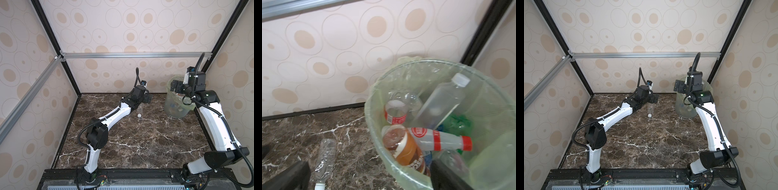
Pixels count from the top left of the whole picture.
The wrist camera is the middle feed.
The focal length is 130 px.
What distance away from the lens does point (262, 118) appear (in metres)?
0.559

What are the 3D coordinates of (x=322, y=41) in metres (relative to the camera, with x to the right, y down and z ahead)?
(-0.210, -0.158, 0.364)

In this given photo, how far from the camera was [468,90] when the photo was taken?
31.9 cm

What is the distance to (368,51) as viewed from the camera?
423 mm

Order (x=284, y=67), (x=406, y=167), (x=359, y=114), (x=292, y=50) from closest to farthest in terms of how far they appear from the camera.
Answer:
(x=406, y=167) < (x=292, y=50) < (x=284, y=67) < (x=359, y=114)

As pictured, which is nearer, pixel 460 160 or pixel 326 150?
pixel 460 160

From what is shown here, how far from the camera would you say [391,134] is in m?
0.252

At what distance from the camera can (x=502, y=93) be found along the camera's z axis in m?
0.268

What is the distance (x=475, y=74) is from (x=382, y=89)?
202 mm

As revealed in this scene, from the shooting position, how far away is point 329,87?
52.1 cm

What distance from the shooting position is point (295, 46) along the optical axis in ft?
1.170

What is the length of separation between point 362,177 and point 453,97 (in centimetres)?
37.0

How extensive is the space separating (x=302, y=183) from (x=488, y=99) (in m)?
0.332

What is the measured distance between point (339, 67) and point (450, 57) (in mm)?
419

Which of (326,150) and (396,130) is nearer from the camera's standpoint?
(396,130)

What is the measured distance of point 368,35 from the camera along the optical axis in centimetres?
38.4

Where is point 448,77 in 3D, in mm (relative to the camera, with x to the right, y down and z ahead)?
(145, -40, 337)
